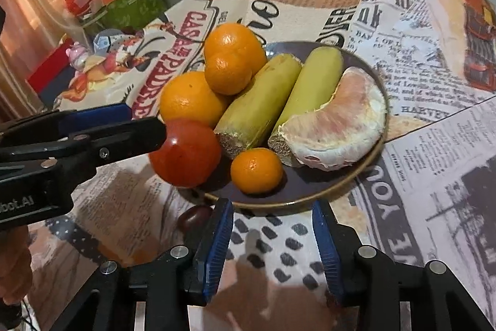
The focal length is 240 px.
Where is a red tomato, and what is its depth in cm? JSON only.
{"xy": [189, 155], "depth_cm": 14.8}
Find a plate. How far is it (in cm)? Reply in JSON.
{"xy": [302, 185], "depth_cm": 16.0}
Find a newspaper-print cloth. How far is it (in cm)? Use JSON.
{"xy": [470, 184], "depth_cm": 14.0}
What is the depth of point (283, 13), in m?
0.351
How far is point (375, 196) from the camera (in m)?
0.156
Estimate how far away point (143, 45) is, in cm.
32.7
